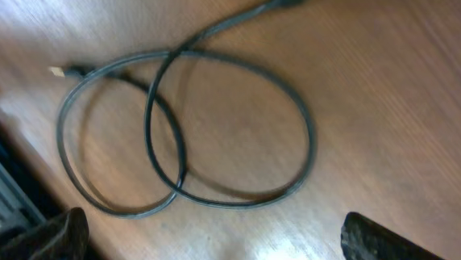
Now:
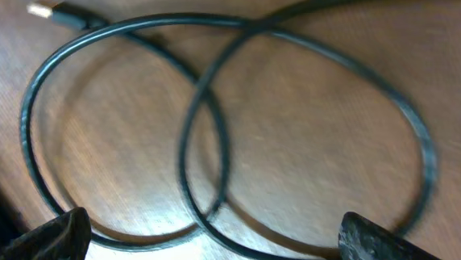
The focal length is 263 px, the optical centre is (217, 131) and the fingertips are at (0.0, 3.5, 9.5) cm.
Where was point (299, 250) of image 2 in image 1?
[243, 197]
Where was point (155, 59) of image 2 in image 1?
[126, 86]
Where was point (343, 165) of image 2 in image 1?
[256, 131]
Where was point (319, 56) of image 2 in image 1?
[221, 64]
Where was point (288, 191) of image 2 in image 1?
[227, 157]
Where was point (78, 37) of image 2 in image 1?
[79, 82]
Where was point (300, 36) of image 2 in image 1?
[206, 53]
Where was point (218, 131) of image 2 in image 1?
[171, 123]
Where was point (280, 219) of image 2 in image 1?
[226, 177]
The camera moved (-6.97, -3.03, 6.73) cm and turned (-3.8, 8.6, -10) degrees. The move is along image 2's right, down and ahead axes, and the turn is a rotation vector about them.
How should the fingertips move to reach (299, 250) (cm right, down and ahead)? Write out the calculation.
Same point in image 1: (243, 197)
Lens distortion: small
With the camera's turn undone = (243, 197) rotated by (3.8, -8.6, 10) degrees = (193, 179)
Disparity in x = 193 - 299 = -106 px
Pixels from centre = 193 - 217 = -24 px
Depth = (focal length · move right - pixels from centre · move ahead) / disparity = (263 · (-6.97) - (-24) · 6.73) / (-106) = (-1833.11 - (-161.52)) / (-106) = -1671.59 / (-106) = 15.8 cm
Right of the camera = (x - centre x) · depth / focal length = (299 - 217) · 15.8 / 263 = 4.9 cm
Down from the camera = (y - centre y) · depth / focal length = (250 - 131) · 15.8 / 263 = 7.1 cm
Offset = (right, down, depth) - fingertips = (4.9, 7.1, 15.8) - (0.0, 3.5, 9.5) = (4.9, 3.6, 6.3) cm
Would closing now pinch that exact spot? no
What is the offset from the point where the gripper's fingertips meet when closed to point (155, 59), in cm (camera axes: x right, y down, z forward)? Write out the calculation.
Same point in image 1: (126, 86)
Lens distortion: small
With the camera's turn undone = (126, 86) rotated by (3.8, -8.6, 10) degrees = (89, 44)
Disparity in x = 89 - 155 = -66 px
Pixels from centre = 89 - 217 = -128 px
Depth = (focal length · move right - pixels from centre · move ahead) / disparity = (263 · (-6.97) - (-128) · 6.73) / (-66) = (-1833.11 - (-861.44)) / (-66) = -971.67 / (-66) = 14.7 cm
Right of the camera = (x - centre x) · depth / focal length = (155 - 217) · 14.7 / 263 = -3.5 cm
Down from the camera = (y - centre y) · depth / focal length = (59 - 131) · 14.7 / 263 = -4.0 cm
Offset = (right, down, depth) - fingertips = (-3.5, -4.0, 14.7) - (0.0, 3.5, 9.5) = (-3.5, -7.5, 5.2) cm
Would closing now pinch that exact spot? no
